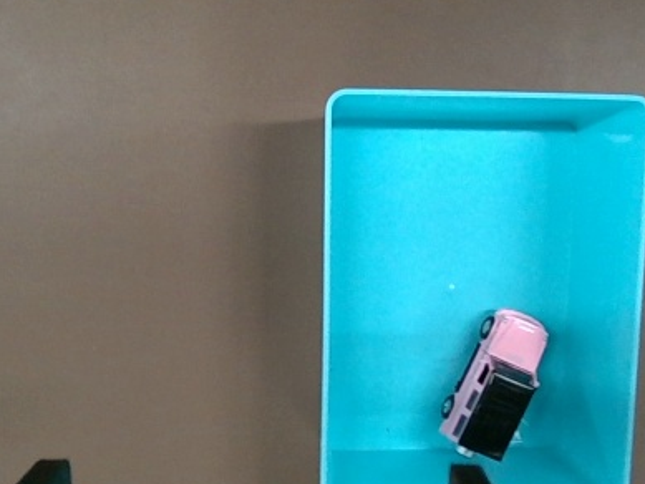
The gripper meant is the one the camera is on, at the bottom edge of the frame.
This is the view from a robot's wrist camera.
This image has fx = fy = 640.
Is the turquoise bin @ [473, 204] less than 26 centimeters from the gripper's fingertips?
A: Yes
B: No
Answer: B
How far laterally do the gripper fingers have to travel to be aligned with the pink jeep toy?
A: left by 16.6 centimeters
B: right by 16.6 centimeters
Answer: B
Would a 18 centimeters advance of the TCP along its approach vector fall short of the pink jeep toy?
A: No
B: Yes
Answer: B
